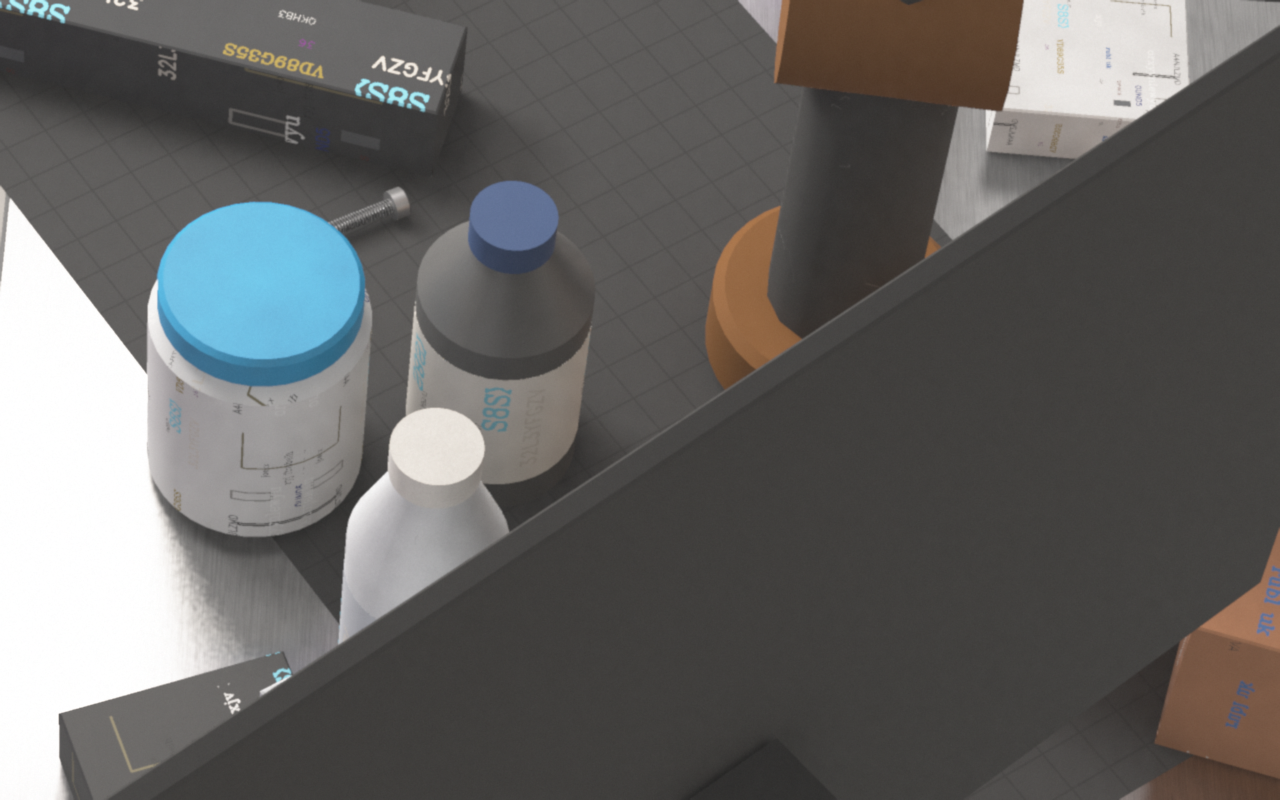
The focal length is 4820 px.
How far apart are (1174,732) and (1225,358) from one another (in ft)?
1.036

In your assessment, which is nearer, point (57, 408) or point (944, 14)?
point (944, 14)

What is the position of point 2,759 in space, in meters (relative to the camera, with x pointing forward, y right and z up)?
(1.639, -0.217, -0.122)

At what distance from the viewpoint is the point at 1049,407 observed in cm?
131.6

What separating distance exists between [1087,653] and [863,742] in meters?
0.114

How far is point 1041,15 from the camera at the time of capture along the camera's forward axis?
1.844m

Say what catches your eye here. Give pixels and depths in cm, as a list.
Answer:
- bolt (369, 214): 178.1 cm

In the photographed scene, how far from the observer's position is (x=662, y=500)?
117.7cm

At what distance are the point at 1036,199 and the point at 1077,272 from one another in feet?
0.154

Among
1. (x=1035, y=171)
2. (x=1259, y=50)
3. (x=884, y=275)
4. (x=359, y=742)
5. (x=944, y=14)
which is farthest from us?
(x=1035, y=171)

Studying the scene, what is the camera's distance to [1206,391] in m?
1.394

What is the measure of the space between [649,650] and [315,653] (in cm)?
45.4

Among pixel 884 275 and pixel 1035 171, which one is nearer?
pixel 884 275

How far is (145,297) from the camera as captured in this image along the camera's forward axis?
1.759m

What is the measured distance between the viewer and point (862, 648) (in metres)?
1.343

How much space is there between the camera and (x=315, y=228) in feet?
5.421

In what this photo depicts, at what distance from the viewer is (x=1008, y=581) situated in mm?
1388

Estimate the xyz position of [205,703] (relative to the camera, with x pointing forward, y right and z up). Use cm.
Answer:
(162.3, -14.6, -10.2)
